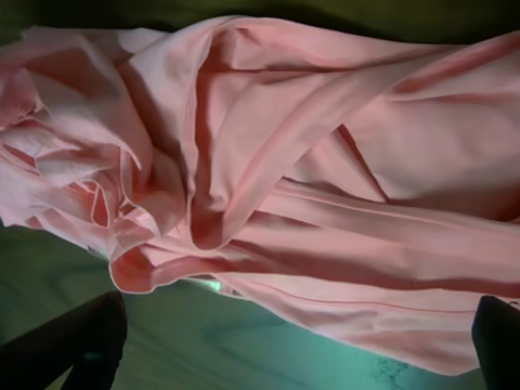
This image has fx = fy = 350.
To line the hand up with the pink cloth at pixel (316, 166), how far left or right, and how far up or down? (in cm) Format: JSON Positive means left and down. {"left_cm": -1, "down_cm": 0}
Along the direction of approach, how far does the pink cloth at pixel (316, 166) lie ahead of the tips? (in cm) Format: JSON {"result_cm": 12}
